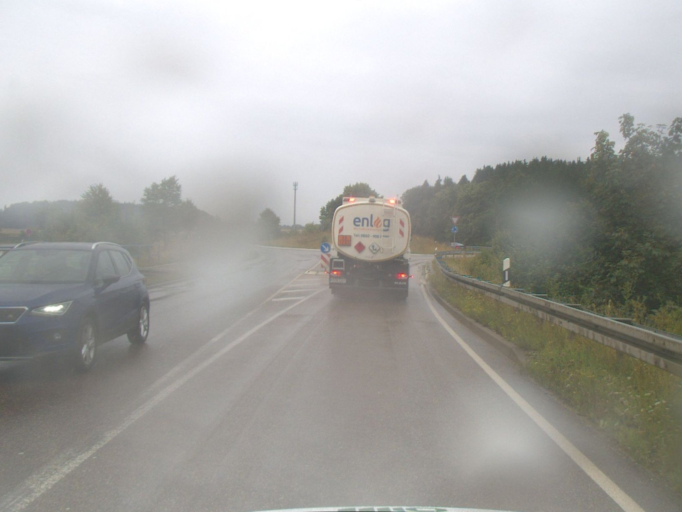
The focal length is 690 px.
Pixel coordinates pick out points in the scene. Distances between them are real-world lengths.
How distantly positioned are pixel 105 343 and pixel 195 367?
1201 mm

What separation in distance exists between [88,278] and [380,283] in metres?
12.6

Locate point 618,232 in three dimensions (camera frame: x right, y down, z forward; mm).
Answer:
(6952, -561, 17075)

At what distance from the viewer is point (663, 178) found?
17.7 metres

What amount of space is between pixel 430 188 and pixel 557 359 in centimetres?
1223

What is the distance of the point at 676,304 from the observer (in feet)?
55.4

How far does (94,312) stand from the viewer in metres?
8.73

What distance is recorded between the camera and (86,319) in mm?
8639

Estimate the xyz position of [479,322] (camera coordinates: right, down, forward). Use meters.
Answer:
(2.83, 1.29, 13.96)

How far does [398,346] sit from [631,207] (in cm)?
744

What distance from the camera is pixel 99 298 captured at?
29.5 feet

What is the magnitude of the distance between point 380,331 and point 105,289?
40.7ft

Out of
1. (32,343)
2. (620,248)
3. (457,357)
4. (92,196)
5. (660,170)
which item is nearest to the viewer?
(32,343)

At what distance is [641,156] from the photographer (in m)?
17.7

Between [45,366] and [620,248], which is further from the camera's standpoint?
[620,248]

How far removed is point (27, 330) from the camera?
8.45m

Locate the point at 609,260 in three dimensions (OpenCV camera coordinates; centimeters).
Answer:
(730, 13, 1853)

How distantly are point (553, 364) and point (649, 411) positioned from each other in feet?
7.67

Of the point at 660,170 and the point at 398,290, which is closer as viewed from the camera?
the point at 660,170

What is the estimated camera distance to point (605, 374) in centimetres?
811

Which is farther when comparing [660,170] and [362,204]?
[362,204]

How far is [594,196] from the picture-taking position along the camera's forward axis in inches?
740

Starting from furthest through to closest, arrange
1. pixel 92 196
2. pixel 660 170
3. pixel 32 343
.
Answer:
pixel 92 196 > pixel 660 170 > pixel 32 343
